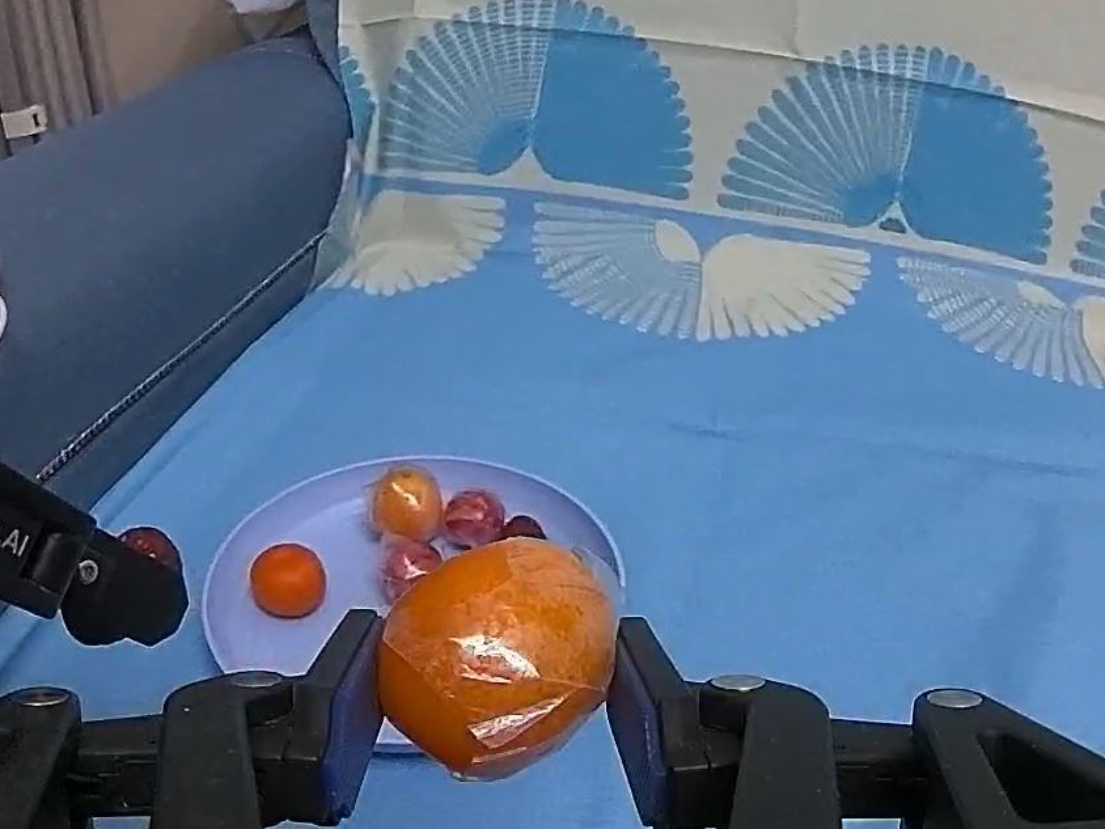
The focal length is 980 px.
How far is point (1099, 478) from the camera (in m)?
0.514
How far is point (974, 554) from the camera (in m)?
0.476
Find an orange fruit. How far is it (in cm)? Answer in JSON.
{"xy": [284, 572], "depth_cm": 45.7}
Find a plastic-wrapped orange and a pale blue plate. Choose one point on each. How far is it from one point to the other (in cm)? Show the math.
Plastic-wrapped orange: pixel (495, 650), depth ≈ 12.8 cm
Pale blue plate: pixel (321, 514), depth ≈ 52.1 cm
Gap in the image plane ≈ 10.0 cm
Depth gap = 52.1 - 12.8 = 39.3 cm
Total distance = √(gap in the image plane² + depth gap²) = √(10.0² + 39.3²) = 40.6 cm
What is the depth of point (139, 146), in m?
0.649
